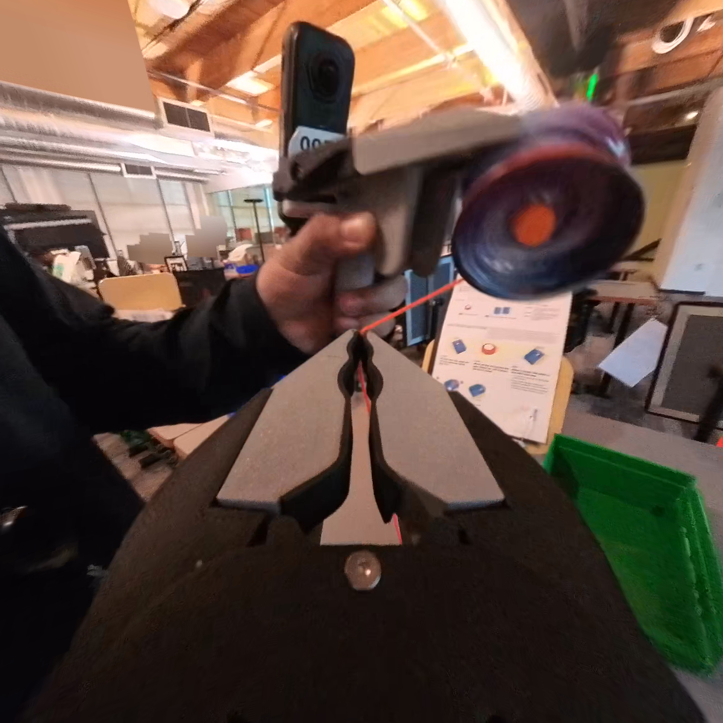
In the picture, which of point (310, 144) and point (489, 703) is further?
point (310, 144)

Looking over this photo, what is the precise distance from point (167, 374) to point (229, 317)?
0.357 ft

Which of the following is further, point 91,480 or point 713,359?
point 713,359

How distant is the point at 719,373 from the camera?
72.9cm

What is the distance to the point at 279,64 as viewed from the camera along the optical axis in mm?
4248

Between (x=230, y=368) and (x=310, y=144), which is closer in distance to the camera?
(x=310, y=144)

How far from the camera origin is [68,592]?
135 millimetres

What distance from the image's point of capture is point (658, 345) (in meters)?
2.092

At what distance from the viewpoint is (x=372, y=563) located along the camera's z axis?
0.169ft

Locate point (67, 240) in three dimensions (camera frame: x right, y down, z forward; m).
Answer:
(-1.581, -0.651, 1.631)

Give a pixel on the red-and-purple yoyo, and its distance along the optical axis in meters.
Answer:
[548,218], 0.101 meters

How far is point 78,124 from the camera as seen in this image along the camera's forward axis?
442.7cm

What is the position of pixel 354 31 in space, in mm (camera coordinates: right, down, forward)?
(-86, -3880, 3570)

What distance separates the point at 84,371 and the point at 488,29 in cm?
364.7

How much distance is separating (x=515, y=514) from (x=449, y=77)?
6241 millimetres

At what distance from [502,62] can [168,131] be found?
13.693ft

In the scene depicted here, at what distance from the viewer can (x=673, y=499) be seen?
21.42 inches

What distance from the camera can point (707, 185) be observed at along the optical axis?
4.711 m

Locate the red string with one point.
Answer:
(407, 307)
